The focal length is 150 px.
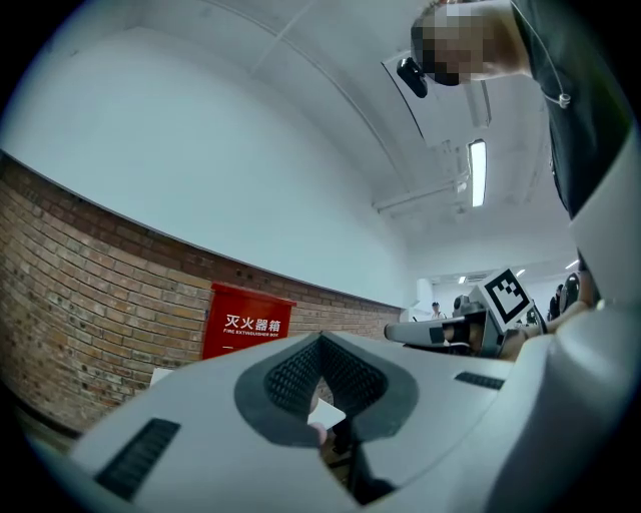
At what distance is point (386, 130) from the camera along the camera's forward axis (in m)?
1.478

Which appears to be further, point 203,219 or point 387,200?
point 387,200

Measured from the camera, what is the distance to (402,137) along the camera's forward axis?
4.960 ft

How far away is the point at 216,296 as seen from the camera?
0.455 meters

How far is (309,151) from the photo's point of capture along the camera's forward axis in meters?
1.280

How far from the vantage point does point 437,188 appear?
1.591 metres

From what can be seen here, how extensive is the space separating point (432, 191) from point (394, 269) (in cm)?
137.4

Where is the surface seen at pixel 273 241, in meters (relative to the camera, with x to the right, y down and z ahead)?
(-0.299, -0.094, 0.938)

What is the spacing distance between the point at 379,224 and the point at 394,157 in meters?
1.018

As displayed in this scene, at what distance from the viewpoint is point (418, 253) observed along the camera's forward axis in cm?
314.4

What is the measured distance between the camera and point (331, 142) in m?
1.569

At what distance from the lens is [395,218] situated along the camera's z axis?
2.822m

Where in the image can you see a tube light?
[478,173]

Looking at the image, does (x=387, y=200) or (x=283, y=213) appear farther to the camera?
(x=387, y=200)

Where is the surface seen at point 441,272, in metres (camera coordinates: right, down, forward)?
(2.555, 0.327, 2.707)

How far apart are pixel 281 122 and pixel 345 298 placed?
1832 mm

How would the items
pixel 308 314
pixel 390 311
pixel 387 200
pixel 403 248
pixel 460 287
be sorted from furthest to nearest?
pixel 460 287
pixel 403 248
pixel 390 311
pixel 387 200
pixel 308 314

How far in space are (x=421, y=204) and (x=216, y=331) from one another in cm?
311.3
